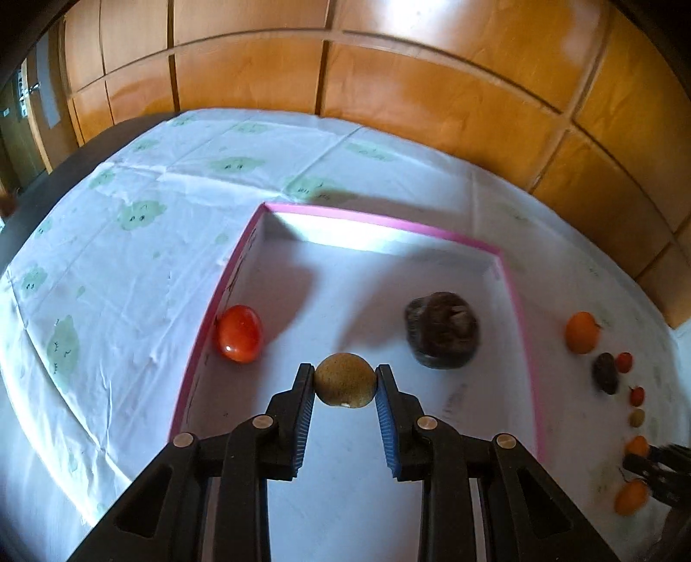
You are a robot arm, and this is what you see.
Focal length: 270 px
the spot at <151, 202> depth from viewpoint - 8.2 inches
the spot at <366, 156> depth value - 11.2 inches
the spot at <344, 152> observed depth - 11.1 inches
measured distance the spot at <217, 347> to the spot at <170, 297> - 2.7 inches
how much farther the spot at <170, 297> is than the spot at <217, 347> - 1.2 inches
